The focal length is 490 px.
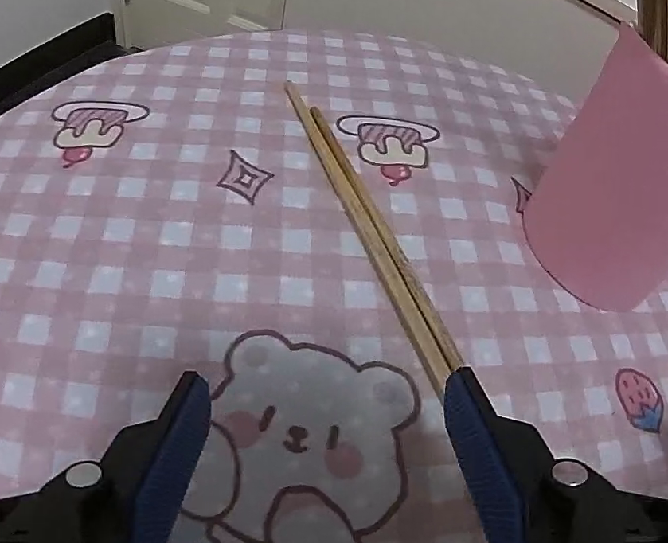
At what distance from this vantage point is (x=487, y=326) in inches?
7.33

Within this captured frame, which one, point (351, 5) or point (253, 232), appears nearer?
point (253, 232)

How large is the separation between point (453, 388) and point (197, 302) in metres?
0.098

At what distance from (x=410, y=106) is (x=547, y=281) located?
0.124 m

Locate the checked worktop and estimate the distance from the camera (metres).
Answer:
(6,258), 0.166 metres

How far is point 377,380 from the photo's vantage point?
6.52 inches

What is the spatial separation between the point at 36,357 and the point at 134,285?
4.6 cm

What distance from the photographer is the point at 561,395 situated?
6.80 inches

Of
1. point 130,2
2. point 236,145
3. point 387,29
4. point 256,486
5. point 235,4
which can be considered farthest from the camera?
point 130,2

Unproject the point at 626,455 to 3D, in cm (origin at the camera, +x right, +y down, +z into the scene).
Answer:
(11.5, 7.3, 16.0)

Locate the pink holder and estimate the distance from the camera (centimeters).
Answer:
(643, 194), 15.6 centimeters

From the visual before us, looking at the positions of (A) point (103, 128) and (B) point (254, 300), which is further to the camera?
(A) point (103, 128)

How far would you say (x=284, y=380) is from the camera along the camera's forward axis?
0.525 feet

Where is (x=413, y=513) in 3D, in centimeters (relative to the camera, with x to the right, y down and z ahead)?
(2.5, 7.6, 14.0)

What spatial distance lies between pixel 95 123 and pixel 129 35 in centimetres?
152.5

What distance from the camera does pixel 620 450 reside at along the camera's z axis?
0.161 meters

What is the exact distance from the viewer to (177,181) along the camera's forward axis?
0.204 metres

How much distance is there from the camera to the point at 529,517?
0.069 m

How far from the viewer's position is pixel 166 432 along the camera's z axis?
0.091 metres
